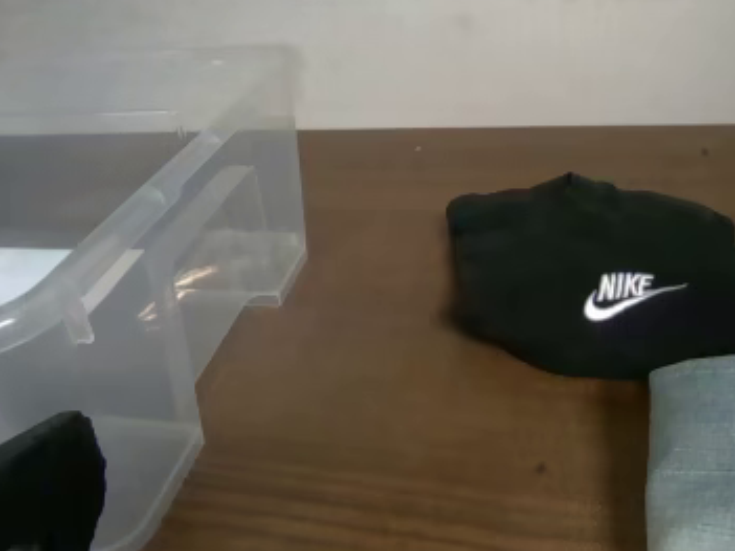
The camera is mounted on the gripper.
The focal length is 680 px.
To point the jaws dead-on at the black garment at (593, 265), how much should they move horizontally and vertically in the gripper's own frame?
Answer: Right: 9.0 cm, down: 11.4 cm
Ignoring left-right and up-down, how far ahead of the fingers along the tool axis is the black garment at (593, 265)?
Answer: 24.8 cm
